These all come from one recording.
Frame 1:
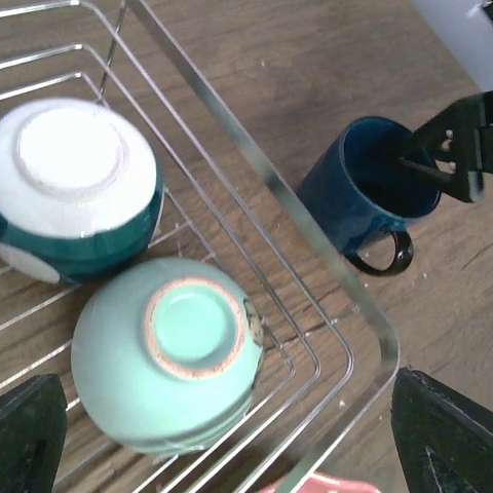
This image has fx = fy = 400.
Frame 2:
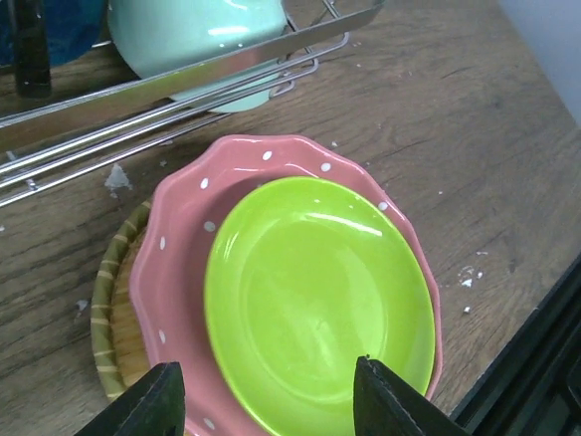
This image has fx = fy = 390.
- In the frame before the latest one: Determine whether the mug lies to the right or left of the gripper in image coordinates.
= right
